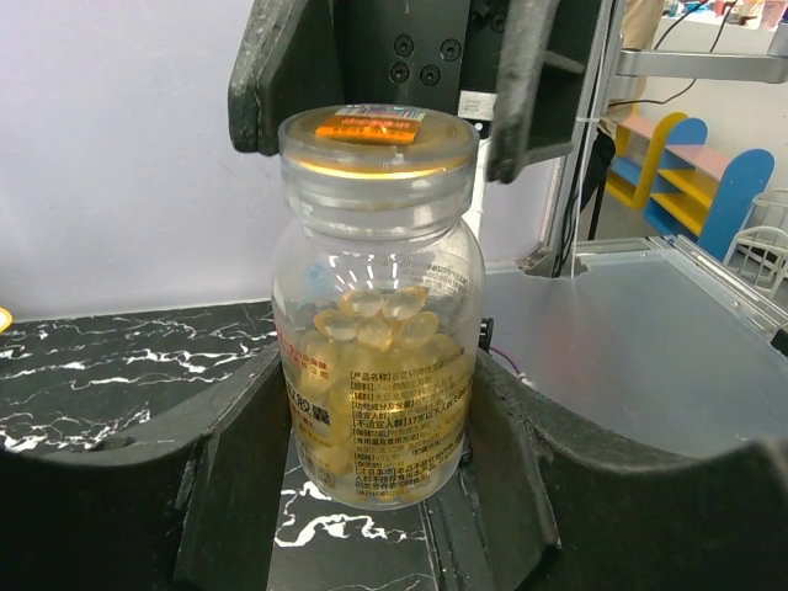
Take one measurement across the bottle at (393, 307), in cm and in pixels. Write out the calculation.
Real size ≈ 4.6 cm
Edges: (273, 302), (480, 312)
Size in pixels = √((480 − 273)² + (312 − 302)²) = 207 px
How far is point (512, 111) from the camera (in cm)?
8.7
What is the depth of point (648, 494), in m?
0.045
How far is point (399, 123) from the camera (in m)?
0.096
